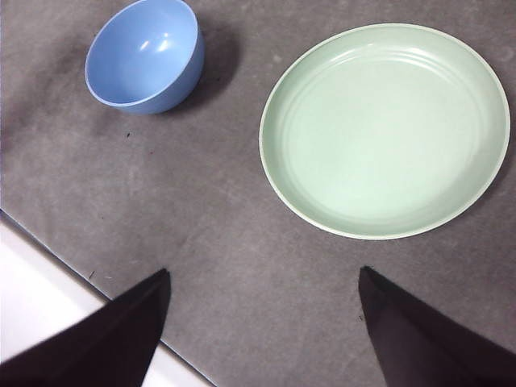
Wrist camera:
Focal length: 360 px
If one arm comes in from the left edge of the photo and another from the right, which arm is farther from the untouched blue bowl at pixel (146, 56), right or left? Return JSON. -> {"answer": "right"}
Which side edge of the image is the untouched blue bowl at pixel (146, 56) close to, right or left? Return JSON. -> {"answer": "left"}
